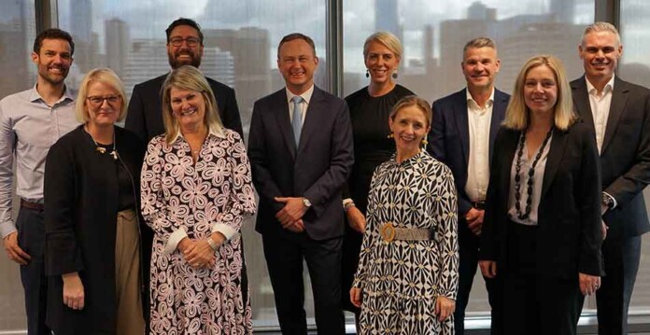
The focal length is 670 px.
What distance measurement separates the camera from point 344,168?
3127 millimetres

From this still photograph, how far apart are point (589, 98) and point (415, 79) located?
1.38 m

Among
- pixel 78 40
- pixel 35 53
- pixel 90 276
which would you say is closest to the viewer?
pixel 90 276

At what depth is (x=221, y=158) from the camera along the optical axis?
2.69 metres

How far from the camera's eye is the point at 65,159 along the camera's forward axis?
2.64 metres

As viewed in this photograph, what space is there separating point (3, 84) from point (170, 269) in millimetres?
2091

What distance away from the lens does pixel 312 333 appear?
13.9ft

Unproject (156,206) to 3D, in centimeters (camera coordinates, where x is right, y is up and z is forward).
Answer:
(-66, -15, 264)

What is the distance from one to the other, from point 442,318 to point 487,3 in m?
2.36

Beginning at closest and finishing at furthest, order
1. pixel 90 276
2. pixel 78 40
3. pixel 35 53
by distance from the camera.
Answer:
pixel 90 276 < pixel 35 53 < pixel 78 40

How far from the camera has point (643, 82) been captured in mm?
4293

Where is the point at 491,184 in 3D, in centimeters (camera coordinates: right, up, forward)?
(70, -7, 282)

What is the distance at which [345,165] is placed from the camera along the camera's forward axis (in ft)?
10.3

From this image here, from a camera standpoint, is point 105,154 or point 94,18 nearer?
point 105,154

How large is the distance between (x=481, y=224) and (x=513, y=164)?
441mm

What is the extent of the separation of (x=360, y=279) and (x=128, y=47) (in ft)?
7.30

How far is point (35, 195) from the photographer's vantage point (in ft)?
9.99

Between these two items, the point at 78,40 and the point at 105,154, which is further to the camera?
the point at 78,40

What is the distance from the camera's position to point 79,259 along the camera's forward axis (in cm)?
263

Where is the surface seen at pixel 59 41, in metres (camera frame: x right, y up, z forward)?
(-1.23, 0.58, 3.12)

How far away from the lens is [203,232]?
265 cm

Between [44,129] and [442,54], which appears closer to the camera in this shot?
[44,129]

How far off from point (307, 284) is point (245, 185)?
1796 mm
